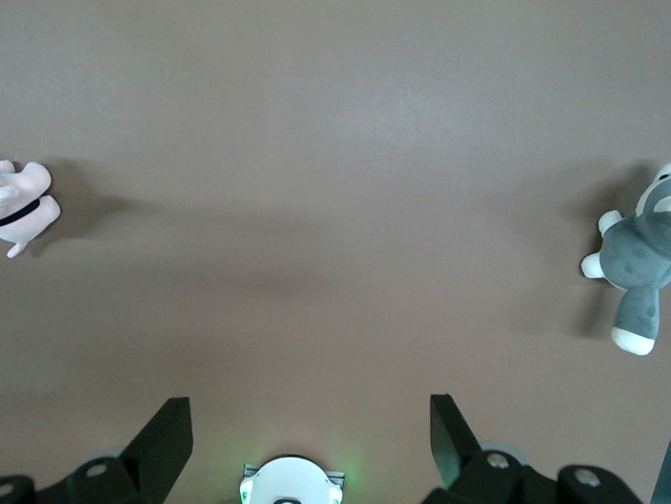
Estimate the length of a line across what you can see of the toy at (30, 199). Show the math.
Physical size ≈ 11.4 cm
Edge pixels: (30, 163), (30, 240)
Apparent size = 240 - 163 = 77 px
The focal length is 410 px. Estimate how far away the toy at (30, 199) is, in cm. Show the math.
Distance from the camera = focal length * physical size / apparent size = 410 * 11.4 / 77 = 60.7 cm
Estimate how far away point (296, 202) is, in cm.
62.9
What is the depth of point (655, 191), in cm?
51.7
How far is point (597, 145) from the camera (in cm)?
61.0
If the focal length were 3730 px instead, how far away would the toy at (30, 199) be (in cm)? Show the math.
Distance from the camera = focal length * physical size / apparent size = 3730 * 11.4 / 77 = 552.2 cm
